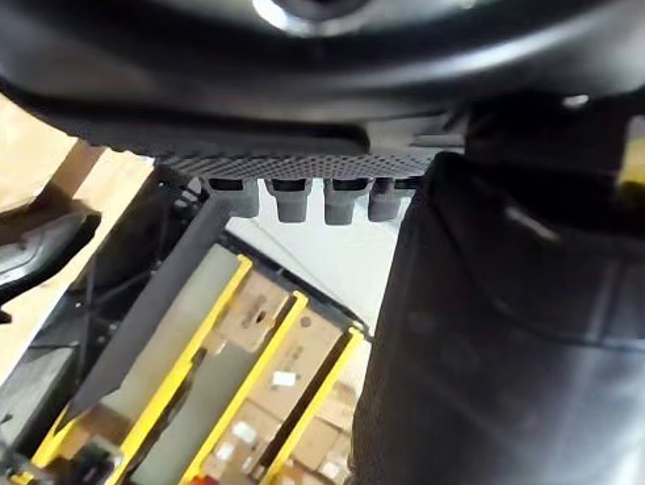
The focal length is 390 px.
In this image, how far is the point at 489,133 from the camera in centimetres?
5.4

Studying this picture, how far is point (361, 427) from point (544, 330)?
0.146ft

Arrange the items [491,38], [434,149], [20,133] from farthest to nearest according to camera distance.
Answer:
1. [20,133]
2. [434,149]
3. [491,38]

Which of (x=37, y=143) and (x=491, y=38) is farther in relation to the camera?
(x=37, y=143)

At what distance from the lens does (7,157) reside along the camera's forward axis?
1.399 ft

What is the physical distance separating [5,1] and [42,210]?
550 mm

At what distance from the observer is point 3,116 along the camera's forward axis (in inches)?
15.46

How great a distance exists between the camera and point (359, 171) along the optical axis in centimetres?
8.3

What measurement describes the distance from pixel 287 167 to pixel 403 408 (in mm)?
52

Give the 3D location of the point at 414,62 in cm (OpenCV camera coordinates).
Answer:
(1.1, -2.1, 4.6)

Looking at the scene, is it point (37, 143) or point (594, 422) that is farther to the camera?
point (37, 143)

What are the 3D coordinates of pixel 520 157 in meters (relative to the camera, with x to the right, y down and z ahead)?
(0.026, -0.011, 0.053)

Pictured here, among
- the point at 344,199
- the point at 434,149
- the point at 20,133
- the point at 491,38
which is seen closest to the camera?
the point at 491,38

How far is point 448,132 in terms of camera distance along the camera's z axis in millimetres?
59

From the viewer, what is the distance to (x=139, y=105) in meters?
0.053

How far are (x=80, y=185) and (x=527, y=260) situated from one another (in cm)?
62.7

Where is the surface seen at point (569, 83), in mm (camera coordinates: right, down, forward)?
(30, -20, 49)

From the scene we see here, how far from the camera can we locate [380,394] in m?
0.068

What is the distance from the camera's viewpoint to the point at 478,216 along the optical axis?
52 millimetres

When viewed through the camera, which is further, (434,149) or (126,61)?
(434,149)

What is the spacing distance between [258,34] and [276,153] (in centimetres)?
2.4

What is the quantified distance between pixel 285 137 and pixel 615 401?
56 millimetres

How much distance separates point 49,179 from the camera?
1.667 feet
